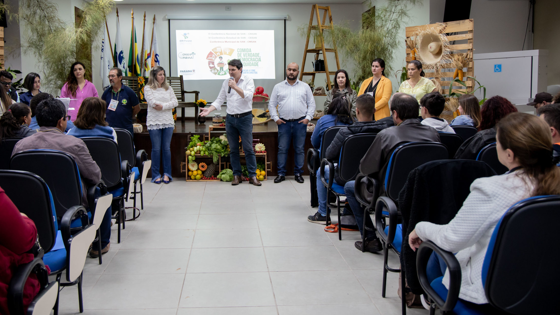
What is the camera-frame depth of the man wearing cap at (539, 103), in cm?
397.7
